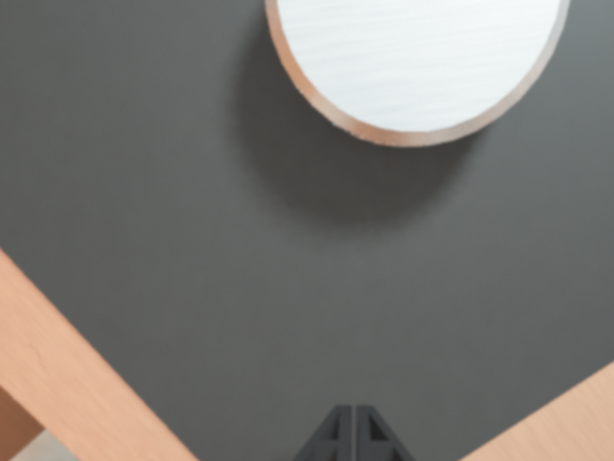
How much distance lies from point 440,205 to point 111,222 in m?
0.123

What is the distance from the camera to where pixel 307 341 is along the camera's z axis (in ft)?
0.663

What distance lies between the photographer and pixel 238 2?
186 mm

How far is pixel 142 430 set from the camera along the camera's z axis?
21.7 centimetres

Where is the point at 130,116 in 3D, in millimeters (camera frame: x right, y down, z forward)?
(-63, -40, 196)

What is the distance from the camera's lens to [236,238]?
199 mm

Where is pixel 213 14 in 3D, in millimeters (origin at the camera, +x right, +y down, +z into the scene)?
(-31, -73, 188)

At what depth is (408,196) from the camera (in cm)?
19.0

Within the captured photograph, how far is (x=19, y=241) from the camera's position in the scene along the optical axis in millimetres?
208

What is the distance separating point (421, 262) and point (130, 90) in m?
0.121

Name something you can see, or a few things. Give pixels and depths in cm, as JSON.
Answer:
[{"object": "can", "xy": [417, 14], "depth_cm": 14.8}]

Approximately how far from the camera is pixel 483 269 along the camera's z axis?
0.626ft

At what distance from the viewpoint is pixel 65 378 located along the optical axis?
217 mm

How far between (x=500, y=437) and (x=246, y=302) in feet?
0.383
